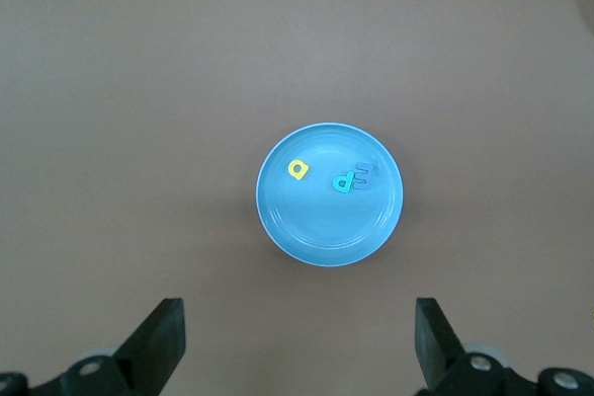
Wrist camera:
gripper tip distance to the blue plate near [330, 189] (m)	0.38
